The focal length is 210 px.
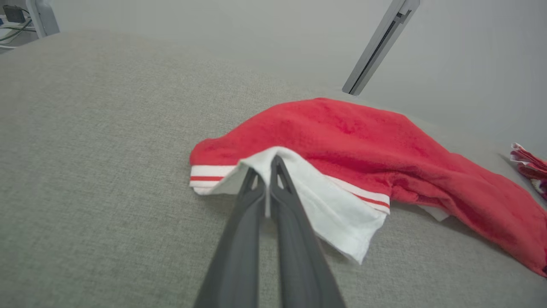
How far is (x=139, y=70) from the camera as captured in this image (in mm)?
268

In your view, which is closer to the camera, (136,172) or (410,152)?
(136,172)

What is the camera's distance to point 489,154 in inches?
14.96

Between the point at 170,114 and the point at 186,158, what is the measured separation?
0.212 ft

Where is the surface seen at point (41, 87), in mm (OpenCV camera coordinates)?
(-242, -61, 205)

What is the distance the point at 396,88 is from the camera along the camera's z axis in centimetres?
68.1

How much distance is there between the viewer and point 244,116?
0.249 meters

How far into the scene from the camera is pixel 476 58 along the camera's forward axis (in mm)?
586

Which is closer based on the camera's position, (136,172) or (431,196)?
(136,172)

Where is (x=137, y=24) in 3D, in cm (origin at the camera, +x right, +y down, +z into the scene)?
(-41.9, -37.7, 62.9)

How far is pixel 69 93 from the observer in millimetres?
209

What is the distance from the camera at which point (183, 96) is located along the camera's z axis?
0.816 ft

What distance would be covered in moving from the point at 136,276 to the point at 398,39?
740mm

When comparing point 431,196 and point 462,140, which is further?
point 462,140

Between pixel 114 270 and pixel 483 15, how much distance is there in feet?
2.829

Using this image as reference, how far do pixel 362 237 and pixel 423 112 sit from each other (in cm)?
76.0

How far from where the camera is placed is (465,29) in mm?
541

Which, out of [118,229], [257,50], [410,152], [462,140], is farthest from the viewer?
[257,50]

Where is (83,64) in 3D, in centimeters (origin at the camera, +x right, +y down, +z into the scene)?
(-23.7, -10.2, 25.1)

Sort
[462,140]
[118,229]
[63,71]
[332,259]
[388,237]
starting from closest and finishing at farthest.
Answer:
[118,229] → [332,259] → [388,237] → [63,71] → [462,140]

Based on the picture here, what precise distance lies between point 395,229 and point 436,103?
0.702 m

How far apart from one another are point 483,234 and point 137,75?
0.428 m

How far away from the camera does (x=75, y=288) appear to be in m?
0.110
